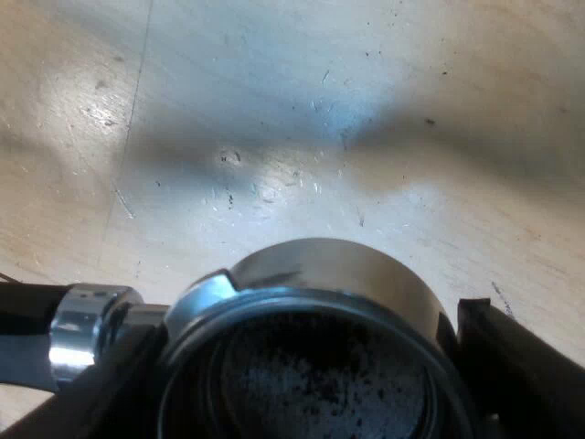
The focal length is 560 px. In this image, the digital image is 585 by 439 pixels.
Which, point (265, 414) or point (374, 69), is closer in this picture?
point (265, 414)

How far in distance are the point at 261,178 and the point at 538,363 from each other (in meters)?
0.216

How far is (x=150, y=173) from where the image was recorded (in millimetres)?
299

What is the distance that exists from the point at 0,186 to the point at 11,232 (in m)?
0.028

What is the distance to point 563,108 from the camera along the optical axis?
9.85 inches

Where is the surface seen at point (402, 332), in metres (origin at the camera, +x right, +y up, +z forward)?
(0.017, -0.017, 0.092)

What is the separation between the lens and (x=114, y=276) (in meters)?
0.321

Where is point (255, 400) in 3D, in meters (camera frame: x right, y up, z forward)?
(-0.010, -0.037, 0.120)

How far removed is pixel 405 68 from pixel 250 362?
0.605 ft

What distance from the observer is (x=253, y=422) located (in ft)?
0.399

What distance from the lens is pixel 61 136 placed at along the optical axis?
0.995 feet

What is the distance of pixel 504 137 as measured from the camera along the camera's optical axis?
0.848 ft

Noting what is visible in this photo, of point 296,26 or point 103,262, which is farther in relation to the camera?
point 103,262

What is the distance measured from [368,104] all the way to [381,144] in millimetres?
20

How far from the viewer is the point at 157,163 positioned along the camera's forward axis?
0.297 meters

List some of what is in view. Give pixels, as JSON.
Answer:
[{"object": "chrome collar", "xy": [78, 329]}, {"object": "metal holder", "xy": [320, 274]}]

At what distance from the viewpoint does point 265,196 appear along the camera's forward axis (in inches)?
11.40

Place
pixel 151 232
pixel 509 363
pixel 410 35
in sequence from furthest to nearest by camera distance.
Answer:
pixel 151 232 → pixel 410 35 → pixel 509 363
